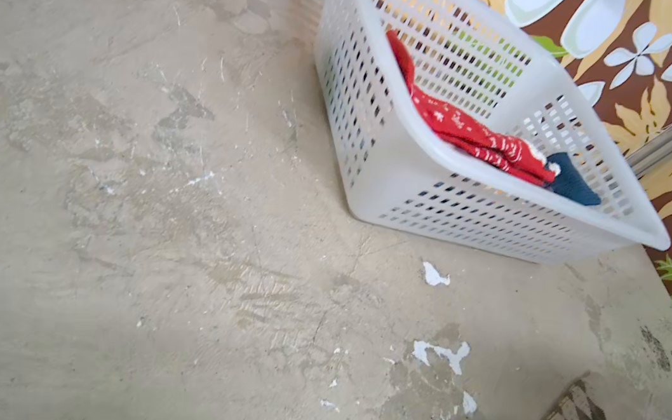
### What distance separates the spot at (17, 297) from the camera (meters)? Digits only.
0.179

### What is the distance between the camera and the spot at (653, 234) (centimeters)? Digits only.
40.5

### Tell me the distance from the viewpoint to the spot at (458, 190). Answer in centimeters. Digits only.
28.4

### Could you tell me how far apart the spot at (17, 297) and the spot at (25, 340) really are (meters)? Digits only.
0.019

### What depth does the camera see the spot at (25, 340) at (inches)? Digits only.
6.7

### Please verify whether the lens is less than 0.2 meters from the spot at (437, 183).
No

